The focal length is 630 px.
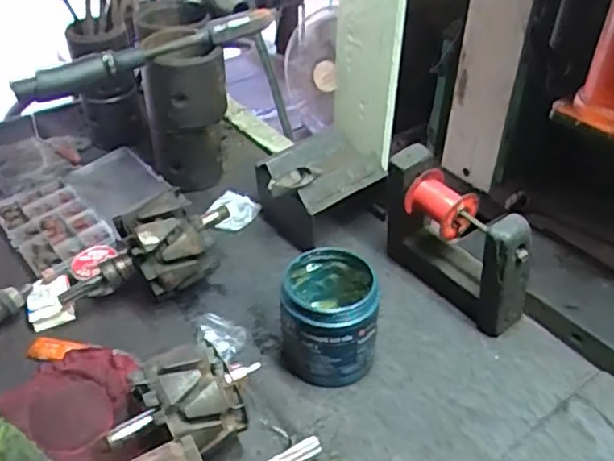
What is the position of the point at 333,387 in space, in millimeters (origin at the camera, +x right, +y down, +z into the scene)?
(26, 152, 607)

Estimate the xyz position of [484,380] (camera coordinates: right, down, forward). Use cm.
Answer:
(17.6, 14.8, 62.2)

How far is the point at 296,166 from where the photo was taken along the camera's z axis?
76.2cm

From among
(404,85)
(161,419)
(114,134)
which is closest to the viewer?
(161,419)

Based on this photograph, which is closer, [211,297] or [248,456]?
[248,456]

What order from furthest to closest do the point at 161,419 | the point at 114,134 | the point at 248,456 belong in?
1. the point at 114,134
2. the point at 248,456
3. the point at 161,419

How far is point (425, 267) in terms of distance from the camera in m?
0.71

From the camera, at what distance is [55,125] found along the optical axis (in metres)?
0.93

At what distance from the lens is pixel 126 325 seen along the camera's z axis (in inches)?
26.80

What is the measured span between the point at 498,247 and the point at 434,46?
1.60 meters

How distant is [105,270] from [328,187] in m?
0.26

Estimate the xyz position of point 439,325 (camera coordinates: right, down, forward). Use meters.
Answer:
(0.142, 0.102, 0.673)

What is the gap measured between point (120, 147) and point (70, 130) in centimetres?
7.9

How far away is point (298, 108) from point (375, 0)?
165.1 centimetres

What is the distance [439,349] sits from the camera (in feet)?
2.12

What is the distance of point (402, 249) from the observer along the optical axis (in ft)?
2.38

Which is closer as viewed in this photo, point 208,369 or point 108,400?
point 208,369

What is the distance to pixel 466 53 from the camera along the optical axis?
45.17 inches

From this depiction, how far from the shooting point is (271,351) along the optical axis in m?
0.65

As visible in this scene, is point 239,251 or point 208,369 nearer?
point 208,369

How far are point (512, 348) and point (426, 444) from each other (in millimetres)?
154

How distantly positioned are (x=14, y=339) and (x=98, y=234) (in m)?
0.16

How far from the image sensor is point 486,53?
110.9cm
